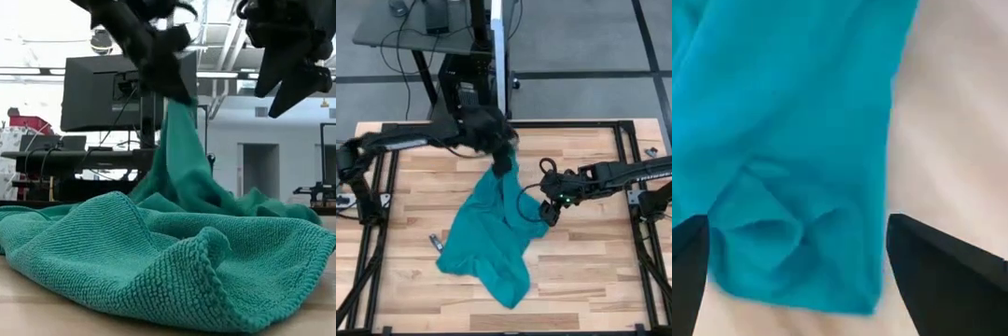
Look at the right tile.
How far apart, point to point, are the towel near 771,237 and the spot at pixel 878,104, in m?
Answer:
approximately 0.117 meters
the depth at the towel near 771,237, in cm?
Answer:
approximately 24.9 centimeters
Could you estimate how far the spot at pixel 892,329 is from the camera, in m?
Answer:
approximately 0.245 meters
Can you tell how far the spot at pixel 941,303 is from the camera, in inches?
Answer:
approximately 3.4 inches
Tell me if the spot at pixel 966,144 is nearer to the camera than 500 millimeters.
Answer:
yes
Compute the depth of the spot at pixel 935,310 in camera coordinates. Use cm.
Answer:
approximately 8.7 centimeters
